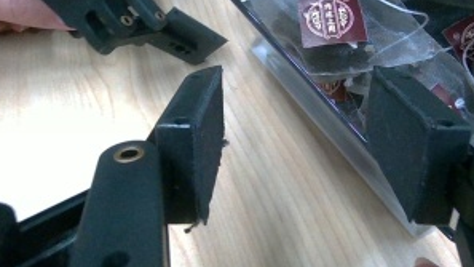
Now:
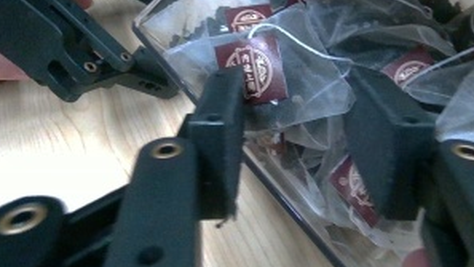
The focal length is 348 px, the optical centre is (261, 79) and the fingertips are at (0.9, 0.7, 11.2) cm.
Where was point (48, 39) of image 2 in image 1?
out of view
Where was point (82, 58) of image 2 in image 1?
[119, 11]
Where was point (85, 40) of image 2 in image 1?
out of view
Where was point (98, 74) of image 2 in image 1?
[133, 28]
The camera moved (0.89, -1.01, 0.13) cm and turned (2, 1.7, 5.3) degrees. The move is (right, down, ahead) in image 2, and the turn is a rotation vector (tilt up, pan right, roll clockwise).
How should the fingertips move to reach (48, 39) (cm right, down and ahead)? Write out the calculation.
Match in image 1: out of view, so can't triangulate
Depth by eye ≈ 14.0 cm
Right of the camera = (x − centre x) × depth ÷ focal length = (48 − 261) × 14.0 ÷ 348 = -8.6 cm
Down from the camera = (y − centre y) × depth ÷ focal length = (39 − 79) × 14.0 ÷ 348 = -1.6 cm
Offset = (right, down, depth) − fingertips = (-8.6, -1.6, 14.0) − (0.9, 0.7, 11.2) = (-9.5, -2.3, 2.8) cm
Between the fingers? no
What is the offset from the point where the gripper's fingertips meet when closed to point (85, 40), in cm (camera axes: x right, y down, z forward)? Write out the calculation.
Match in image 1: out of view, so can't triangulate
Depth by eye ≈ 15.8 cm
Right of the camera = (x − centre x) × depth ÷ focal length = (85 − 261) × 15.8 ÷ 348 = -8.0 cm
Down from the camera = (y − centre y) × depth ÷ focal length = (40 − 79) × 15.8 ÷ 348 = -1.8 cm
Offset = (right, down, depth) − fingertips = (-8.0, -1.8, 15.8) − (0.9, 0.7, 11.2) = (-8.9, -2.5, 4.6) cm
Between the fingers? no
